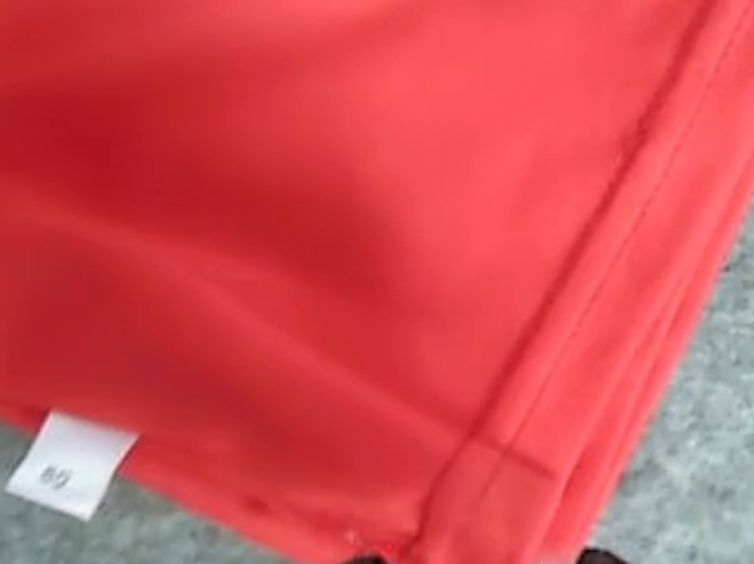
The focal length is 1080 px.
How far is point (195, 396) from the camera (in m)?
0.188
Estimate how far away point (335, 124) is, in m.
0.190
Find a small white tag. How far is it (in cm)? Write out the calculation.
Pixel: (72, 468)
Edge pixels: (46, 506), (91, 425)
Span in pixels = √((91 - 46)² + (506 - 425)²) = 93 px
Actual span ≈ 1.6 cm
Depth = focal length · actual span / span in pixels = 1080 · 1.6 / 93 = 18.6 cm
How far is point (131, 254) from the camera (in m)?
0.189
